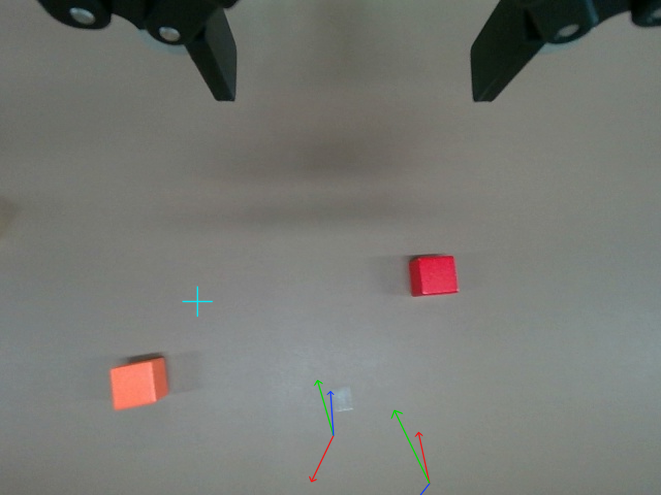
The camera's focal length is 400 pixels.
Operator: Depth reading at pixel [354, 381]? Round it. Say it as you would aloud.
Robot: Fifty-four centimetres.
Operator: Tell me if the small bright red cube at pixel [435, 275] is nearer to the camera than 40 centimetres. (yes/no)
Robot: No.
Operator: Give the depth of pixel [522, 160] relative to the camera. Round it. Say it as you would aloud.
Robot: Sixty-one centimetres.
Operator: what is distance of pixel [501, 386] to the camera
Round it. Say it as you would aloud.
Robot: Fifty-five centimetres.
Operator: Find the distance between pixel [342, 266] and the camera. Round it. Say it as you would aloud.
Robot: Fifty-six centimetres.
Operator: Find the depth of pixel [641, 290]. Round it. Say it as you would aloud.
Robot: Fifty-eight centimetres.
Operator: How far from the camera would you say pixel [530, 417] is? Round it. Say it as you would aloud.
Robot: Fifty-four centimetres.
